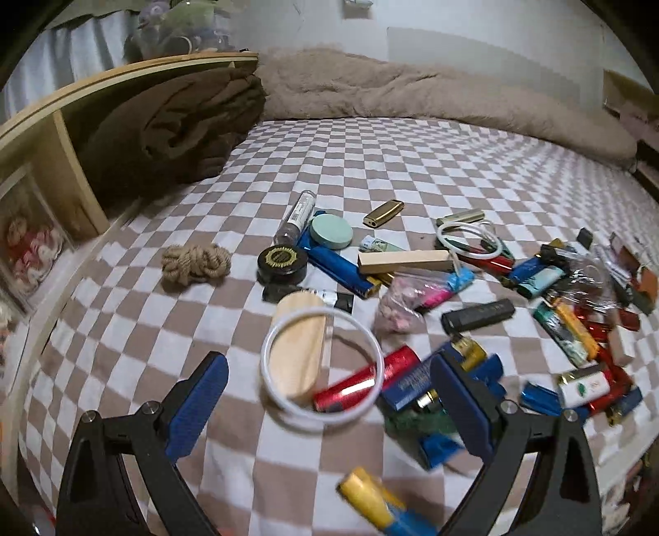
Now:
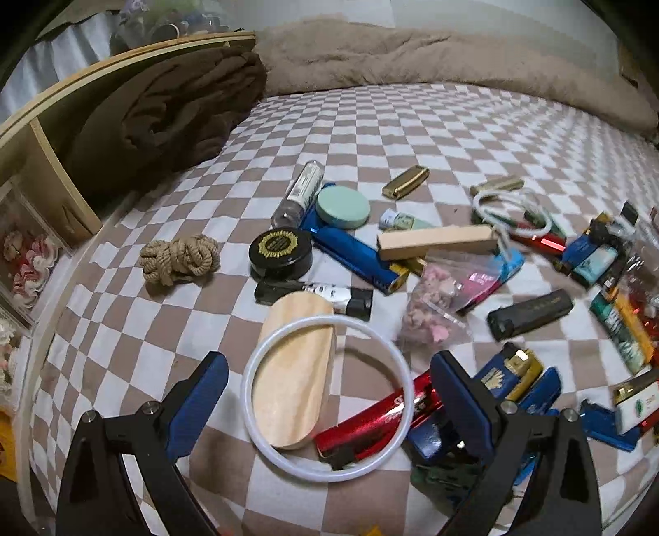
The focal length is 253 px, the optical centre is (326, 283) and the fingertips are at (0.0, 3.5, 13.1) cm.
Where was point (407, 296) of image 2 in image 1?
[379, 299]
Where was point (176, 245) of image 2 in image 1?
[195, 251]
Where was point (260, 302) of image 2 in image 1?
[266, 300]
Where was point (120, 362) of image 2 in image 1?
[136, 346]
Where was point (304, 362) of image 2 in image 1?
[305, 339]
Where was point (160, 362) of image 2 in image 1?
[178, 345]
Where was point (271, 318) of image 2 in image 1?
[280, 310]
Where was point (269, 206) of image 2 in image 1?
[270, 226]
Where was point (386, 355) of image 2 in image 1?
[364, 340]
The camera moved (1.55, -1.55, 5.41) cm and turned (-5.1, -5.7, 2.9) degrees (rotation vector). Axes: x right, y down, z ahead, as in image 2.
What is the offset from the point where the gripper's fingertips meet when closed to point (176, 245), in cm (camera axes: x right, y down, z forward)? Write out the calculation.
Same point in image 1: (195, 251)
Lens distortion: too large to triangulate
Estimated depth ≈ 18.4 cm
Right of the camera ≈ -12.6 cm
Down from the camera ≈ -3.1 cm
Offset = (right, down, depth) - fingertips = (-12.6, -3.1, 18.4) - (0.0, 3.5, 13.1) = (-12.6, -6.6, 5.3) cm
Would closing now pinch that exact spot? no
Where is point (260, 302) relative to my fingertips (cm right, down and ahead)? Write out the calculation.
Same point in image 1: (266, 300)
Lens distortion: small
With the camera's turn undone = (266, 300) rotated by (5.1, 5.7, -2.9) degrees = (293, 280)
Disparity in x = 293 - 260 = 33 px
Pixels from centre = 293 - 326 = -33 px
Depth = (focal length × move right - pixels from centre × move ahead) / disparity = (253 × 1.55 - (-33) × 5.41) / 33 = (392.15 - (-178.53)) / 33 = 570.68 / 33 = 17.3 cm
Right of the camera ≈ -4.7 cm
Down from the camera ≈ 1.3 cm
Offset = (right, down, depth) - fingertips = (-4.7, 1.3, 17.3) - (0.0, 3.5, 13.1) = (-4.7, -2.2, 4.2) cm
Would closing now pinch that exact spot? no
